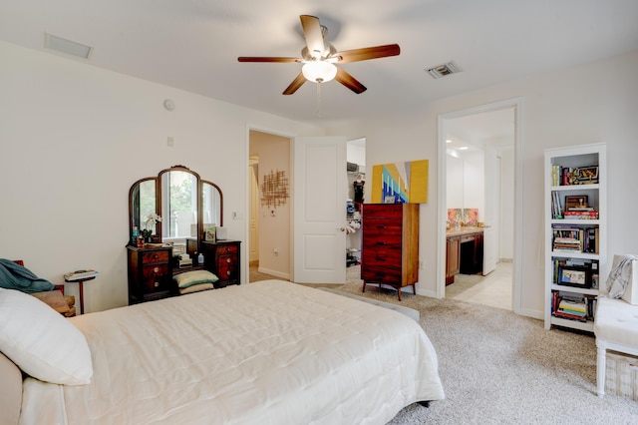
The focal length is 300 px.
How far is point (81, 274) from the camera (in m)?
2.90
